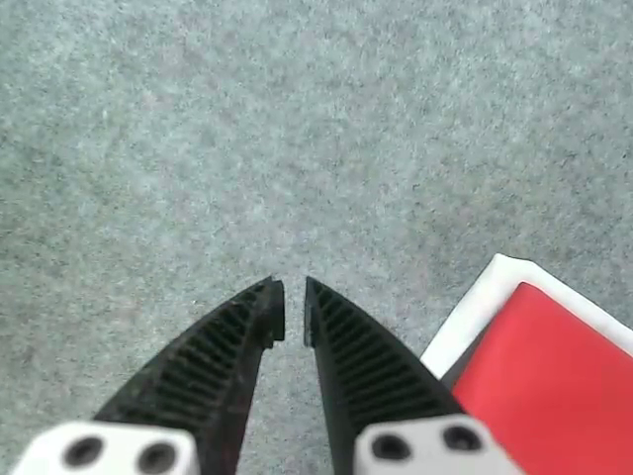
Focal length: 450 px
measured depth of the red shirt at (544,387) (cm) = 19.1
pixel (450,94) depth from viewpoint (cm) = 20.9
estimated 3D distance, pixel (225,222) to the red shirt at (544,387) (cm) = 15.8
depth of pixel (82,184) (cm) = 20.3
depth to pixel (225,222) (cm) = 21.2
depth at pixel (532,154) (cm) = 21.9
